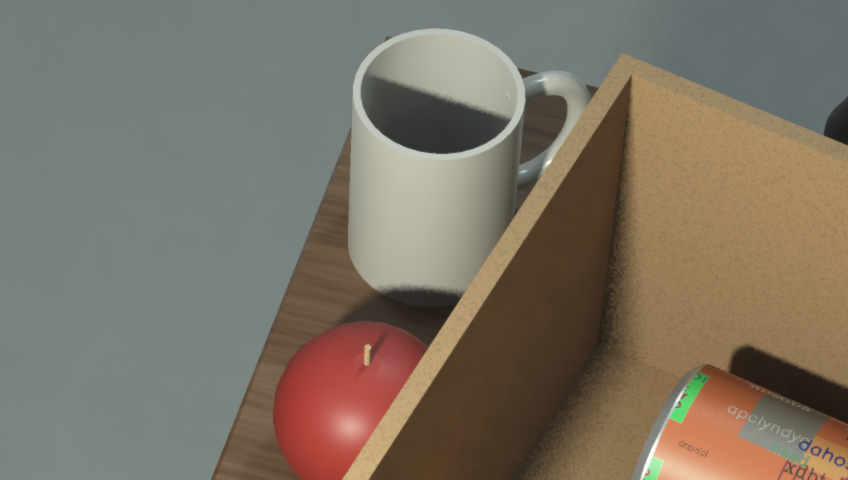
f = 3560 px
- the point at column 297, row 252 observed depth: 8.4 ft.
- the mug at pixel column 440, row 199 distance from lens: 4.6 ft.
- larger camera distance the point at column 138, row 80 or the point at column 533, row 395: The point at column 138, row 80.
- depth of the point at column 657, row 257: 4.6 ft.
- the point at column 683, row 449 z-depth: 4.4 ft.
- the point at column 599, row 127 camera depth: 4.3 ft.
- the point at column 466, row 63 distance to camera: 4.7 ft.
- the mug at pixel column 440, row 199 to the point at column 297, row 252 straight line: 3.8 ft.
